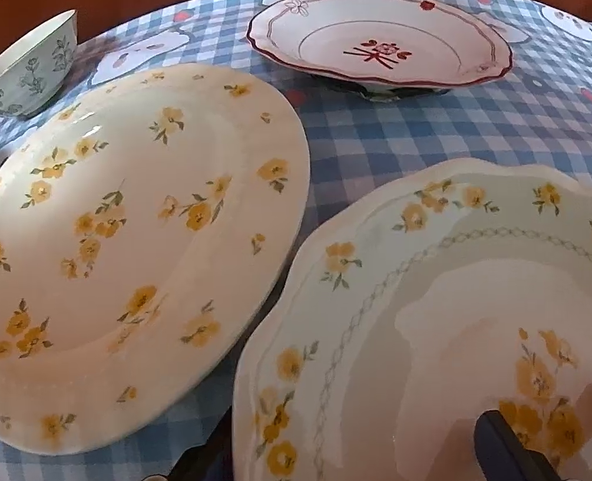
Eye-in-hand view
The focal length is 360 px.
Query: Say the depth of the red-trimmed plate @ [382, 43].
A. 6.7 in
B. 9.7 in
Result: B
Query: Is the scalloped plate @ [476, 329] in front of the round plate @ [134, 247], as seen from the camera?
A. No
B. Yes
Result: B
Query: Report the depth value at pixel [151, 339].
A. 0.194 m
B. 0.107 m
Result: B
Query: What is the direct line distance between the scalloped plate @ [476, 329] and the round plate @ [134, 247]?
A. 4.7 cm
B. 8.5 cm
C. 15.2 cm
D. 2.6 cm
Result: C
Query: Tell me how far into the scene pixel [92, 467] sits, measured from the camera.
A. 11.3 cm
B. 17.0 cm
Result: A
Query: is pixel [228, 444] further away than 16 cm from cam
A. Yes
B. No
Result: B
